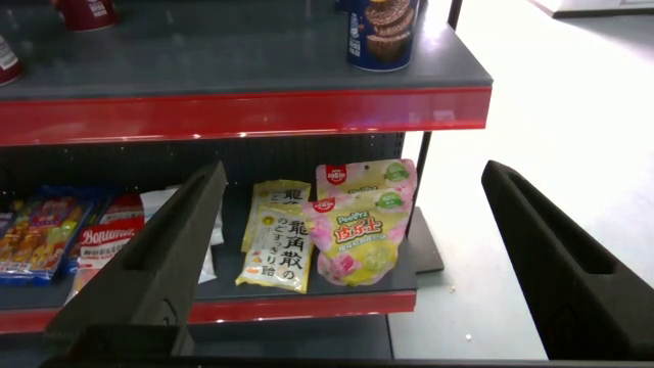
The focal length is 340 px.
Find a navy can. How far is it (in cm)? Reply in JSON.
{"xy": [382, 18], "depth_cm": 29.7}
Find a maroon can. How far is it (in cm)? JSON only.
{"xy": [96, 18], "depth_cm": 43.7}
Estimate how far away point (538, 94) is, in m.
2.12
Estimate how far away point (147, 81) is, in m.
0.32
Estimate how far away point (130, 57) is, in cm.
36.9
